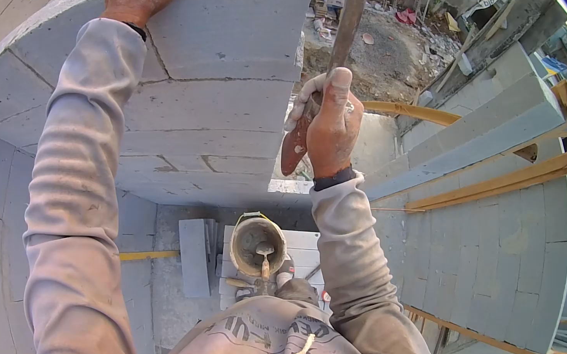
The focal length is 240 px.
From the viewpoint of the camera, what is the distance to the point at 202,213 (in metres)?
2.008

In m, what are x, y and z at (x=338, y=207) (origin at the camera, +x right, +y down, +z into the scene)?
(0.062, 0.033, 0.264)

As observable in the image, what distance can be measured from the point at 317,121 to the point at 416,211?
221.9 centimetres

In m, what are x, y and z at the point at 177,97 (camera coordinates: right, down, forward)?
(-0.191, -0.153, 0.394)

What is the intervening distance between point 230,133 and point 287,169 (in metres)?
0.286

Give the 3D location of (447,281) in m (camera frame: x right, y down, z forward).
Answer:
(1.372, 0.789, 1.466)

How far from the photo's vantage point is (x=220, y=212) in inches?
80.18

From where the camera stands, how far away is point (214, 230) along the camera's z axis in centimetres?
192.8

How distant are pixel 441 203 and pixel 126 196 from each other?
2494mm

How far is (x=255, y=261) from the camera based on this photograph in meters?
1.207

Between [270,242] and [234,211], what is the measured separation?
37.13 inches

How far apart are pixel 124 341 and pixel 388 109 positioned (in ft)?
5.002

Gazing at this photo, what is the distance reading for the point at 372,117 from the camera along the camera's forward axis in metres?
2.583

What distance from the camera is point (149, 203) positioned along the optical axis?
75.52 inches

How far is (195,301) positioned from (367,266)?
2.134 m

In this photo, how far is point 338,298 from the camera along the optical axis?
29.0cm

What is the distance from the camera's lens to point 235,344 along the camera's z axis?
0.732ft

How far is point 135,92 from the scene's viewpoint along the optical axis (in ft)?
1.158
